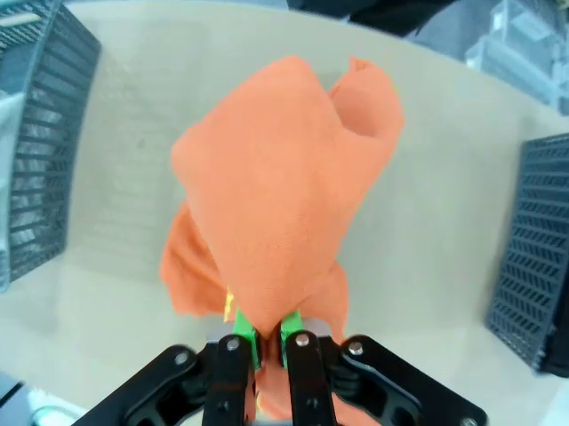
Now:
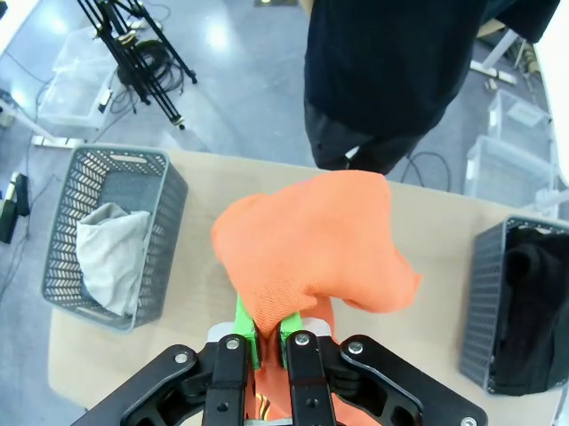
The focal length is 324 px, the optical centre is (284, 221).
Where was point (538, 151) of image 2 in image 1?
[538, 67]
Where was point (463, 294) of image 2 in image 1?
[502, 220]
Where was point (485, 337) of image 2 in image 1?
[537, 291]
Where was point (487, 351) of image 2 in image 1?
[542, 313]
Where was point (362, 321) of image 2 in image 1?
[367, 252]
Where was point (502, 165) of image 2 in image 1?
[502, 72]
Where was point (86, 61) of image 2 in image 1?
out of view
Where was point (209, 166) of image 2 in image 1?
[133, 14]
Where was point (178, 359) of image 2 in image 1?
on the gripper
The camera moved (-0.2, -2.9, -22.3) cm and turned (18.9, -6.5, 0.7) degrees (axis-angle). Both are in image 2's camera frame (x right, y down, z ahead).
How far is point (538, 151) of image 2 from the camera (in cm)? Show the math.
In image 1: (538, 67)
Lens distortion: too large to triangulate
Depth by eye: about 150.4 cm
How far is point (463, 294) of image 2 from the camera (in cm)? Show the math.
In image 1: (502, 220)
Lens distortion: too large to triangulate
Depth by eye: about 54.1 cm
